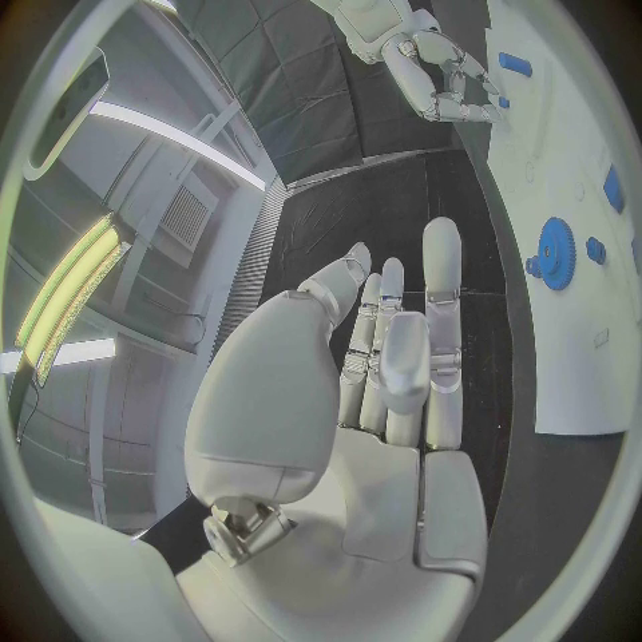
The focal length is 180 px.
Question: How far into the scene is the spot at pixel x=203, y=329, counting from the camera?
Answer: Estimated at 143.3 centimetres.

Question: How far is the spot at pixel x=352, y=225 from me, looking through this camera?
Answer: I'd say 102.5 centimetres.

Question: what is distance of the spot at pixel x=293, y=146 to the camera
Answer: Its depth is about 111.6 centimetres.

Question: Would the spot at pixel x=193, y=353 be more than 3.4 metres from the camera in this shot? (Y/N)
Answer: N

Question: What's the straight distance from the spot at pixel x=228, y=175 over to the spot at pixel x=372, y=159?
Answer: Roughly 184.7 centimetres in a straight line.

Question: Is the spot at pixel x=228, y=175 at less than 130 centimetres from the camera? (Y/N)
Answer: N

